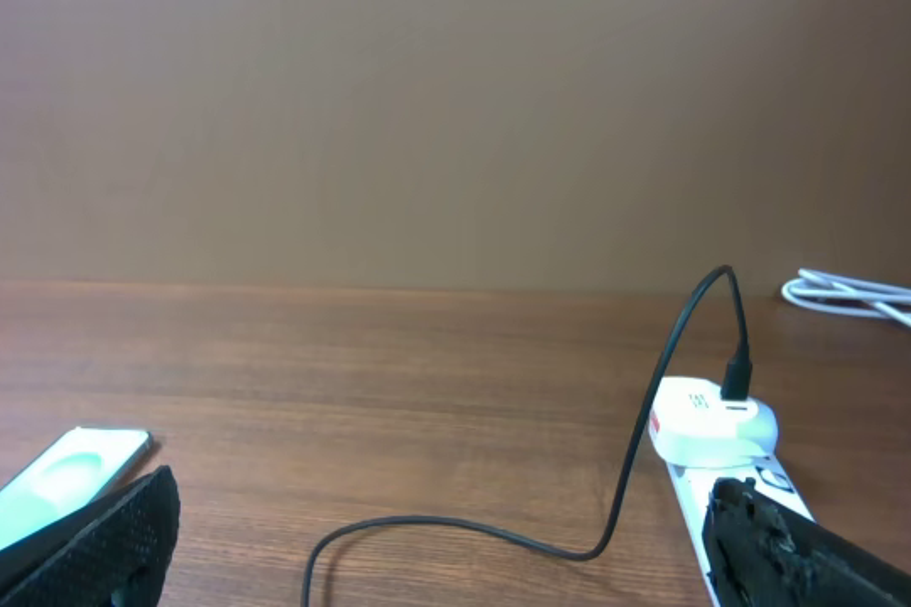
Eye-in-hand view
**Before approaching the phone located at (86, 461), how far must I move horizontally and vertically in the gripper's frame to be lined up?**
The in-plane displacement from the gripper axis to the phone located at (86, 461) amounts to 24.5 cm left and 18.2 cm down.

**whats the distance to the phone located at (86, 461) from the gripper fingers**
From the end effector fingertips to the phone located at (86, 461) it is 37.5 cm.

